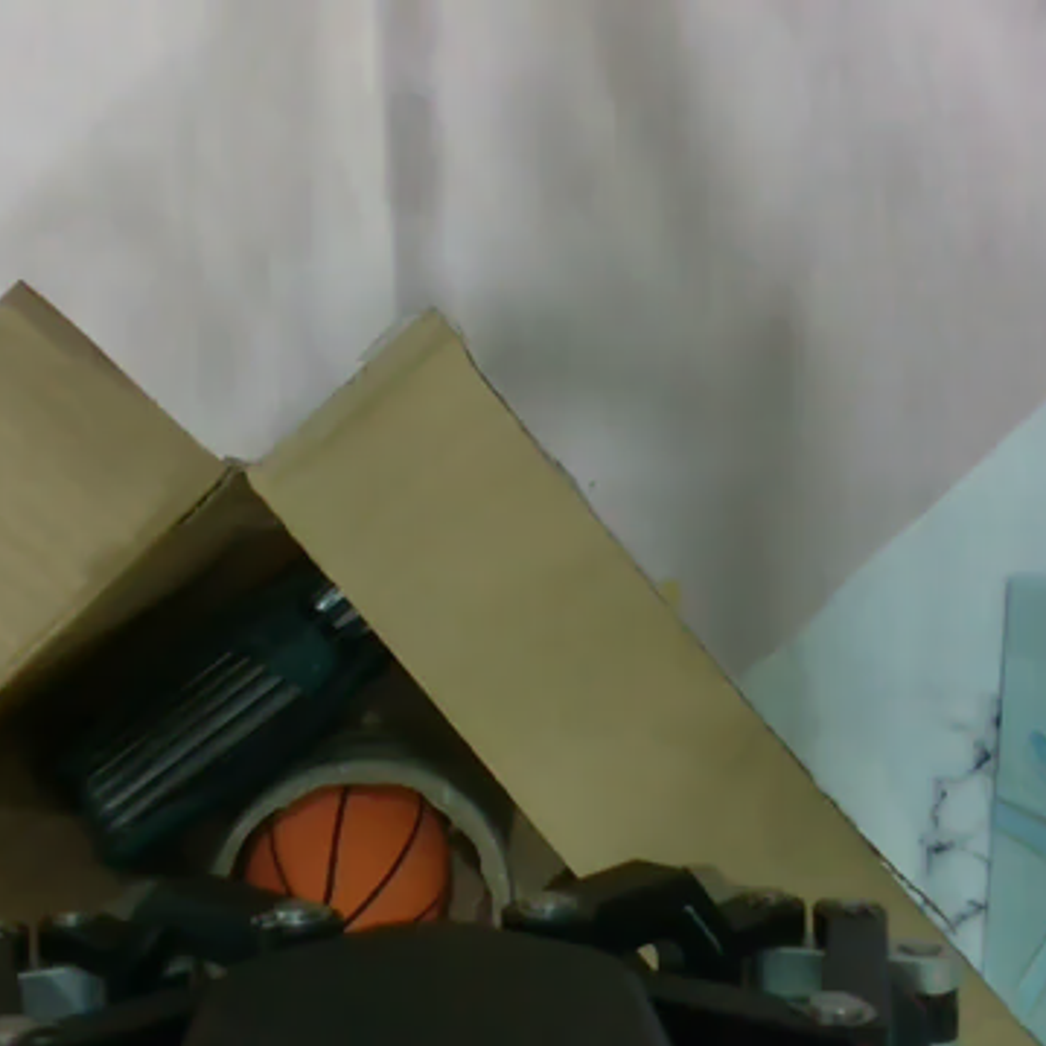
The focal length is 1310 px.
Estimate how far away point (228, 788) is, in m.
0.375
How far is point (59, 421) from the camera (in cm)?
27.3
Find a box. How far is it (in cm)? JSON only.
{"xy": [24, 508], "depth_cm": 27.4}
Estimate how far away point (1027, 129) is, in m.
0.429
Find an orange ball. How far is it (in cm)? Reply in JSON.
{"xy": [351, 849], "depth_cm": 36.7}
